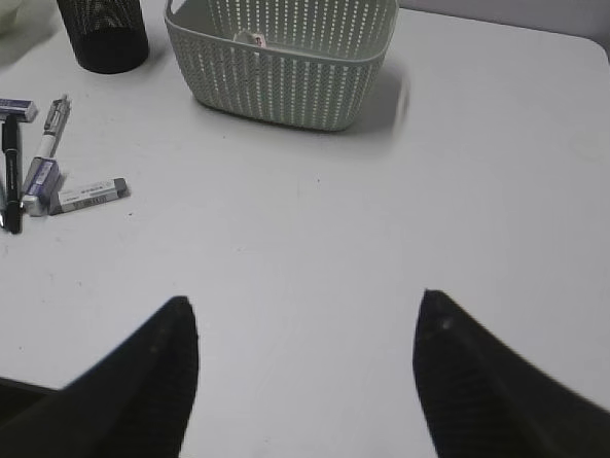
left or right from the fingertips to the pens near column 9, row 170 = left
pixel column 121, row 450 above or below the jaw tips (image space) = below
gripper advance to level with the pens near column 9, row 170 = 12.9 inches
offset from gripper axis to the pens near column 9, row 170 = 10.0 inches left / 2.5 inches down
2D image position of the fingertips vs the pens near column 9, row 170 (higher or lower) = lower
